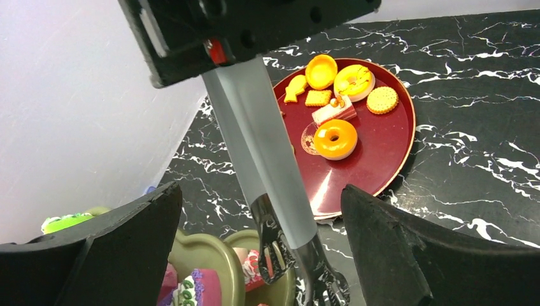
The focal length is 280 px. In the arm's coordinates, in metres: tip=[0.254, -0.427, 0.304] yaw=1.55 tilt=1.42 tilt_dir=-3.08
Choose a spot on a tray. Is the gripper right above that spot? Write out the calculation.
Tray: pixel (368, 170)
Spot straight below the gripper: (365, 262)
Error right in the image ≈ 0.028 m
Error up in the image ≈ 0.130 m
Image right, in the arm's axes = (cos(yaw), sin(yaw)) = (cos(1.55), sin(1.55)) = (0.021, 1.000)
Image up, in the arm's axes = (-sin(yaw), cos(yaw)) = (-1.000, 0.021)
Move = error right * image right + error up * image up = 0.028 * (0.021, 1.000) + 0.130 * (-1.000, 0.021) = (-0.129, 0.031) m
Target = tip + move = (0.254, -0.427) + (-0.129, 0.031) = (0.125, -0.396) m
Distance to move = sqrt((-0.129)^2 + 0.031^2) = 0.133 m
Lined up (within 0.02 m)? 0.133 >= 0.02, so no
